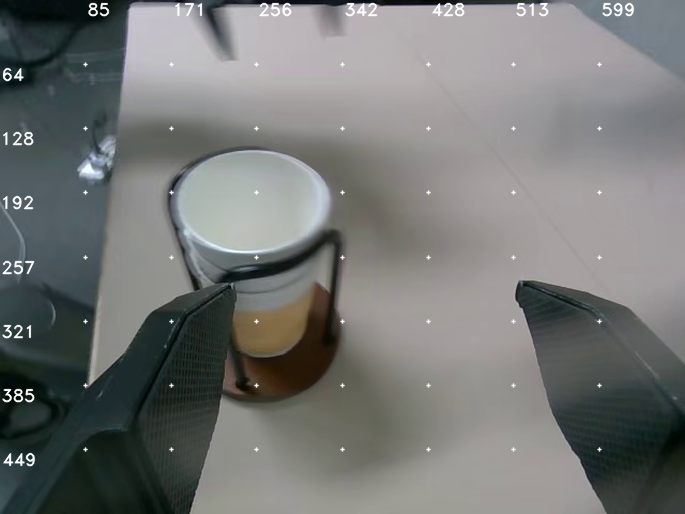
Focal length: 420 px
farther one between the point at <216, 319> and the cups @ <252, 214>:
the cups @ <252, 214>
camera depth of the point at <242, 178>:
20.8 centimeters
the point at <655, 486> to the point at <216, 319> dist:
8.0 centimeters
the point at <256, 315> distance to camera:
22.2 centimeters
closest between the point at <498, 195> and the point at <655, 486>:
the point at <655, 486>
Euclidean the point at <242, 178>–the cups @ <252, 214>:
2.0 centimeters
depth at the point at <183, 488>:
7.0 centimeters
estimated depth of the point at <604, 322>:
7.2 centimeters
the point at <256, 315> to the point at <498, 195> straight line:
28.0 centimeters
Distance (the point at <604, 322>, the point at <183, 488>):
7.7 centimeters
